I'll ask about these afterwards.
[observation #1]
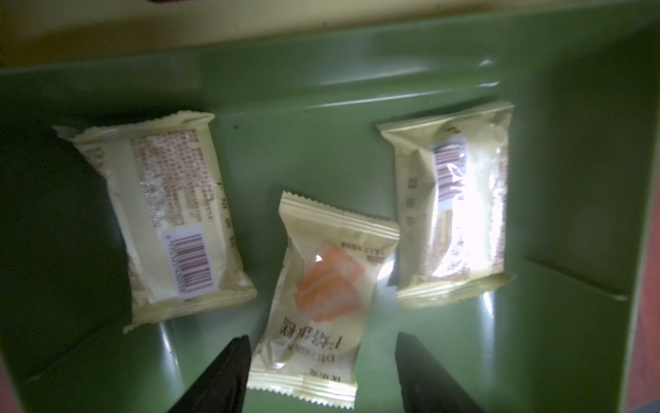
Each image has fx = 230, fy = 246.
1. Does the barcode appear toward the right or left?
left
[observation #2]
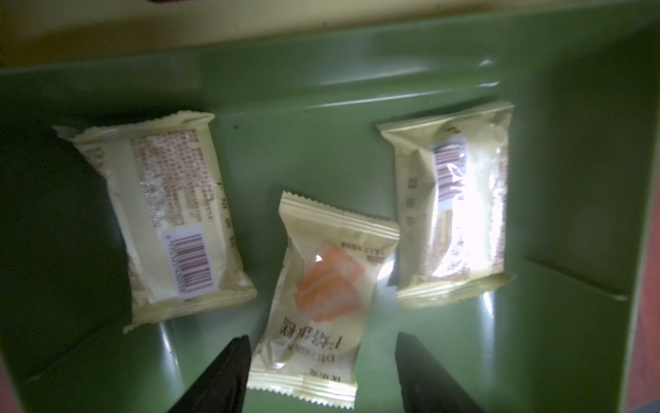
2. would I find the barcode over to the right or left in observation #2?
left
